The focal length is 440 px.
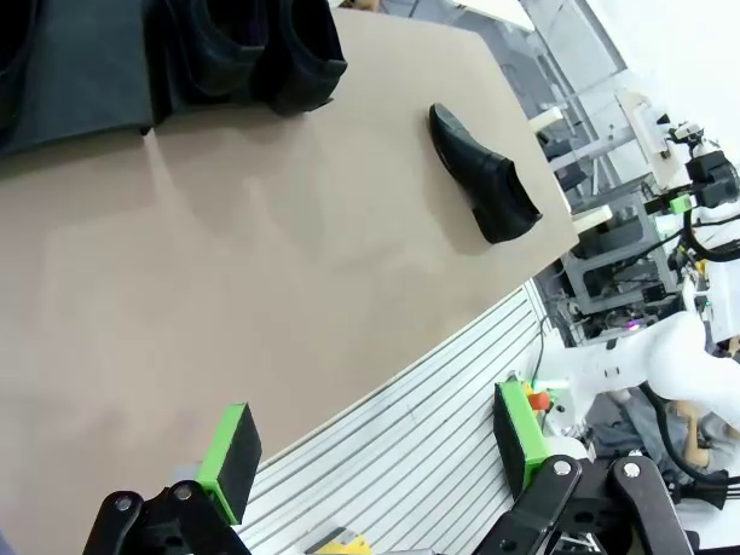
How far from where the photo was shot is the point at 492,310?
94.0 centimetres

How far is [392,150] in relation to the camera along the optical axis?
2.187 ft

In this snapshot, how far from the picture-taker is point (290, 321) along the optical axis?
19.26 inches

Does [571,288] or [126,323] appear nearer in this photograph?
[126,323]

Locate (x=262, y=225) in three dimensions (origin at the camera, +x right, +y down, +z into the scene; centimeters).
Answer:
(-12.4, -6.0, 49.9)

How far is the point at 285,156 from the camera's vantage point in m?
0.54

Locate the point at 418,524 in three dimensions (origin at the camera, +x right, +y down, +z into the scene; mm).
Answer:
(86, 430, 682)

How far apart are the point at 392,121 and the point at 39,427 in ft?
2.11

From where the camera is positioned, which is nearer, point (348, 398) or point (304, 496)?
point (348, 398)

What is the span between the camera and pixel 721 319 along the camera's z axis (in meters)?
2.00

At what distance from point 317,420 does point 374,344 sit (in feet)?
0.41

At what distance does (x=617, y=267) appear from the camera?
2.53 m

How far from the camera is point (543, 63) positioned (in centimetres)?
361.6

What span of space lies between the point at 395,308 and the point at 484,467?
17.63 inches

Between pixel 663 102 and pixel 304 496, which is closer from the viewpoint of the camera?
pixel 304 496

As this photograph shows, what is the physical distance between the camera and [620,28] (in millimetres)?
2875

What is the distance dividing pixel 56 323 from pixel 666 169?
284.2cm
